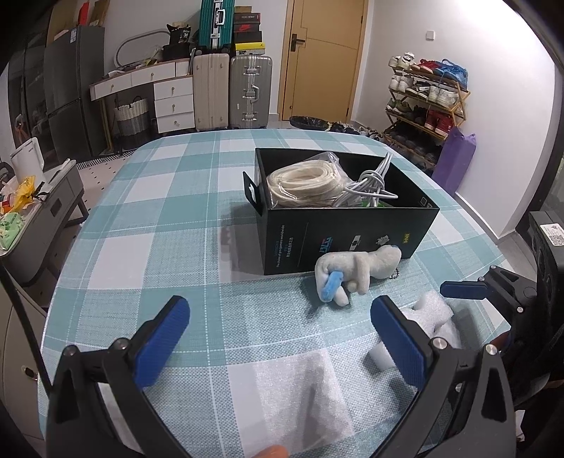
the shoe rack seen at <426, 102> depth from viewpoint (feet) ... 3.4
depth to the spot at pixel <197, 105> (feet) ... 4.9
the table seen at <158, 219> z distance from camera (feet) ... 0.8
more distant of the thin foam sheet seen at <299, 397> / the black box seen at <338, 229> ... black box
estimated depth of the spot at pixel <313, 75> (feet) ... 6.2
distance from camera to the spot at pixel <422, 105> (feet) ... 4.0
direct distance the shoe rack seen at <426, 102>–the table seen at <158, 219> (feet) ... 5.5
